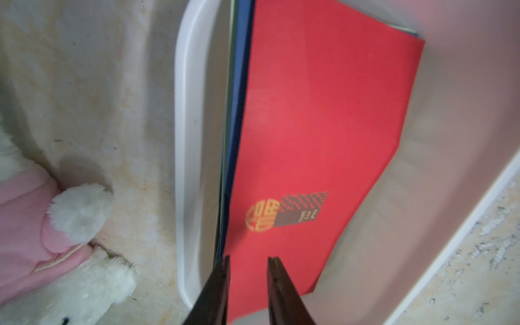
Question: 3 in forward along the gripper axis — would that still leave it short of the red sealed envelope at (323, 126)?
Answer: No

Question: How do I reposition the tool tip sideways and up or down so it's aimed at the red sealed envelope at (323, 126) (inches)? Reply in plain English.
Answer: Go 1.6 in to the right and 2.3 in up.

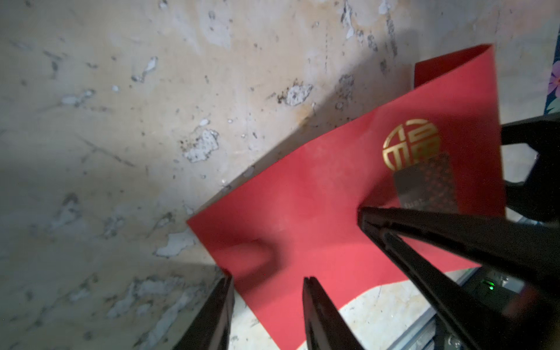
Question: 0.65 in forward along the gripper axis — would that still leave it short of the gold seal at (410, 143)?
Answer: Yes

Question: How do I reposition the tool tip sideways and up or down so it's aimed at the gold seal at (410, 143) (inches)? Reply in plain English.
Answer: Go 3.0 in to the right and 2.1 in up.

